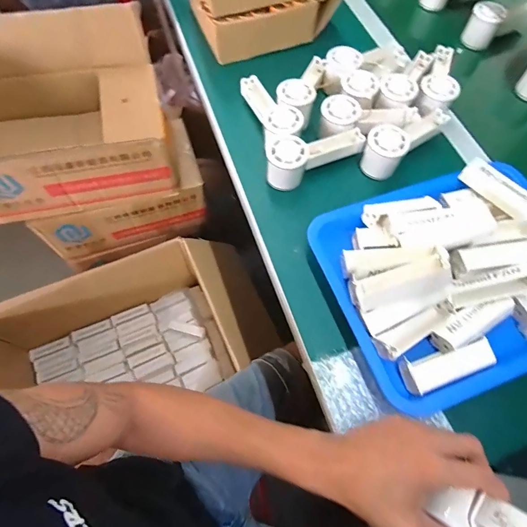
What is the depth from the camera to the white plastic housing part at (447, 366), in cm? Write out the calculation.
Edge pixels: (402, 380), (489, 344)
Physical span across the view ≈ 10.6 cm
Apparent span = sqrt((489 - 402)^2 + (380 - 344)^2) = 94 px
Focal length ≈ 350 px
Distance from the camera = focal length * physical span / apparent span = 350 * 10.6 / 94 = 39.5 cm
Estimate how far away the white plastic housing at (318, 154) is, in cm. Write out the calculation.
Edge pixels: (265, 149), (364, 145)
Physical span across the view ≈ 14.5 cm
Apparent span = sqrt((364 - 265)^2 + (149 - 145)^2) = 99 px
Distance from the camera = focal length * physical span / apparent span = 350 * 14.5 / 99 = 51.3 cm
